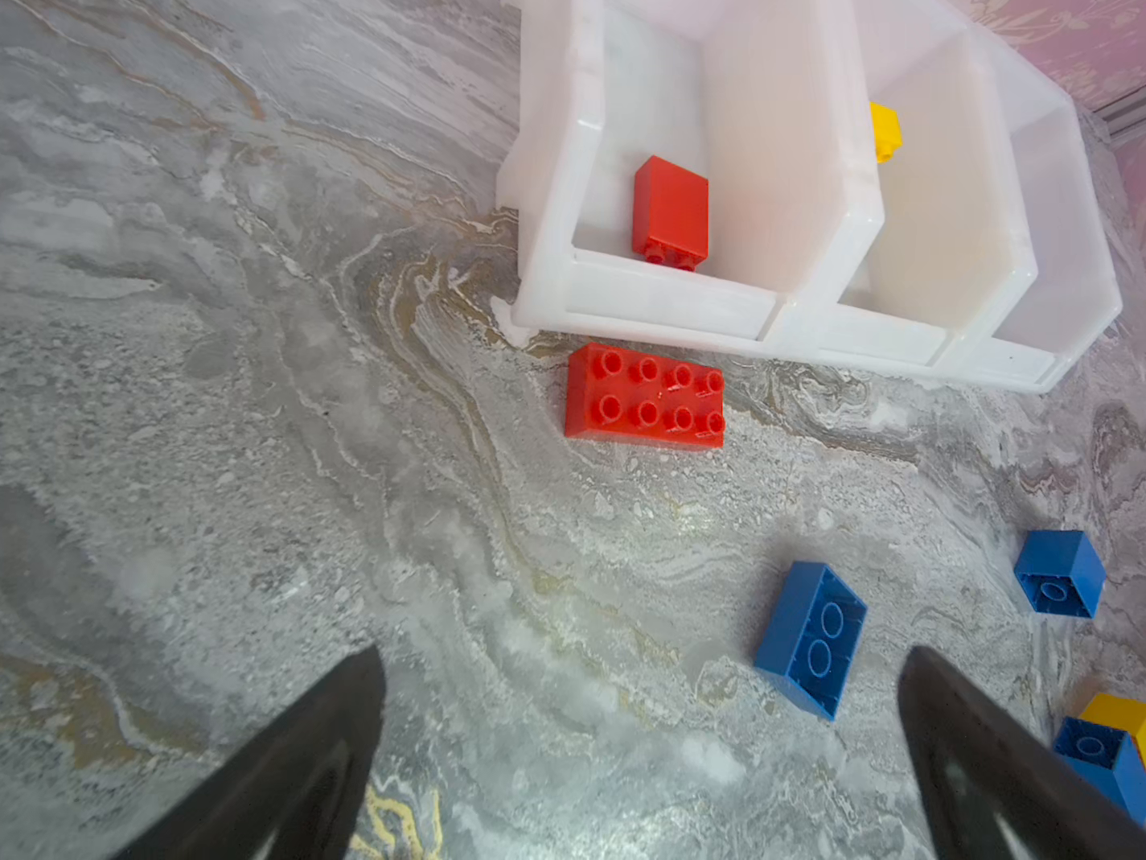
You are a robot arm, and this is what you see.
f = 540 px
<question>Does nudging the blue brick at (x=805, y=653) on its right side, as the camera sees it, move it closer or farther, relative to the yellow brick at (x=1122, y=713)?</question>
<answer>farther</answer>
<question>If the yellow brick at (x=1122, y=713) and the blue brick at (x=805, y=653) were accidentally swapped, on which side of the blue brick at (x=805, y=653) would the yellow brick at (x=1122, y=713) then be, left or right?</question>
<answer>left</answer>
